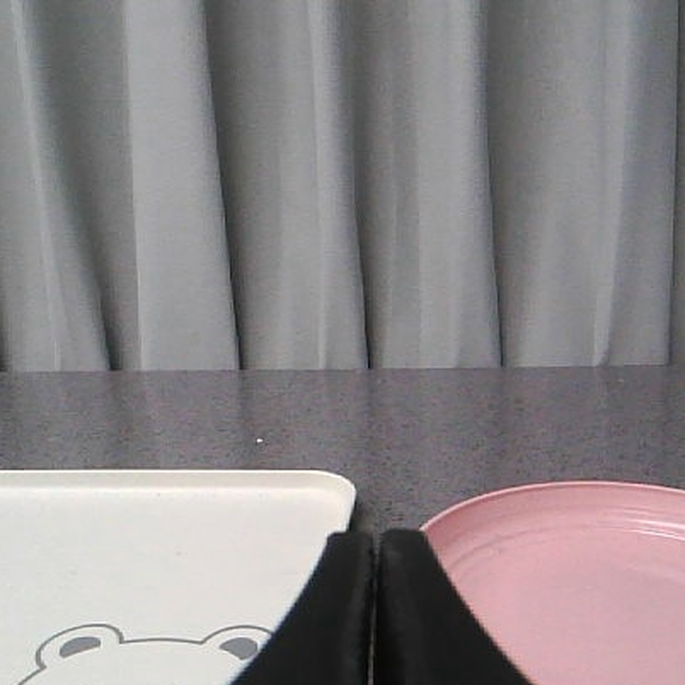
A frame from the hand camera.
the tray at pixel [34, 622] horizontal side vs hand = left
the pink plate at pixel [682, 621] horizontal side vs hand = right
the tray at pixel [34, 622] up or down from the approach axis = down
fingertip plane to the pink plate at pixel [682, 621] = 20.0cm
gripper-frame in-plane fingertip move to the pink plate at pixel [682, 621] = right: 13.3cm / down: 15.5cm
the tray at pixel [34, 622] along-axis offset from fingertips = 22.1cm
